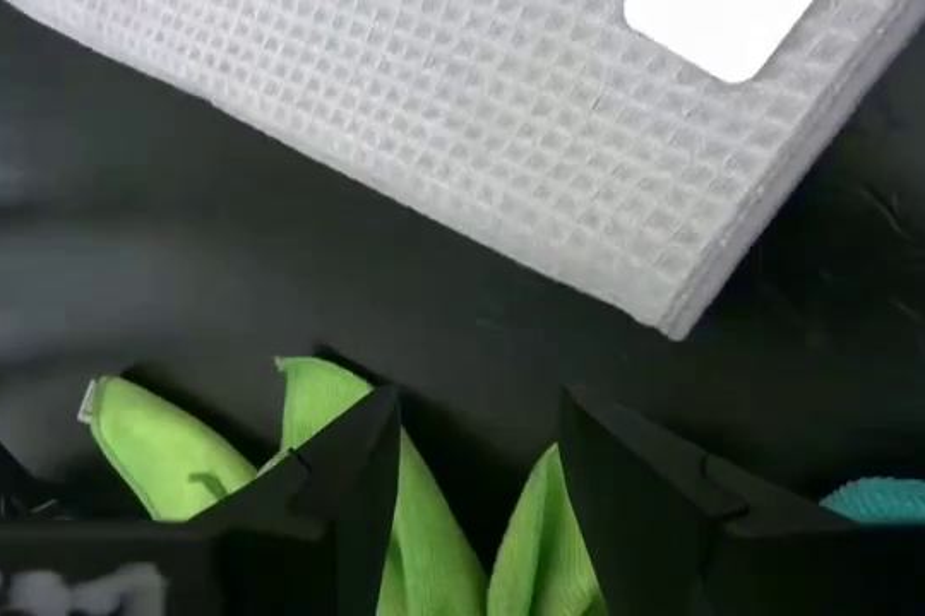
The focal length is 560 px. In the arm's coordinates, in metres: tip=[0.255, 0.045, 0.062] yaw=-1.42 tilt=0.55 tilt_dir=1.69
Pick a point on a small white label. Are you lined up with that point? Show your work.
Small white label: at (716, 31)
Going straight down, the gripper lands at: (579, 308)
Gap right in the picture: about 0.025 m
Gap up in the picture: about 0.072 m
Picture right, in the arm's axes = (cos(yaw), sin(yaw)) = (cos(-1.42), sin(-1.42)) = (0.150, -0.989)
Picture up, in the arm's axes = (-sin(yaw), cos(yaw)) = (0.989, 0.150)
Move = gap right * picture right + gap up * picture up = 0.025 * (0.150, -0.989) + 0.072 * (0.989, 0.150) = (0.075, -0.014) m
New position = tip + move = (0.255, 0.045) + (0.075, -0.014) = (0.330, 0.031) m
Distance to move = sqrt(0.075^2 + (-0.014)^2) = 0.076 m
Lined up (within 0.02 m)? 0.076 >= 0.02, so no
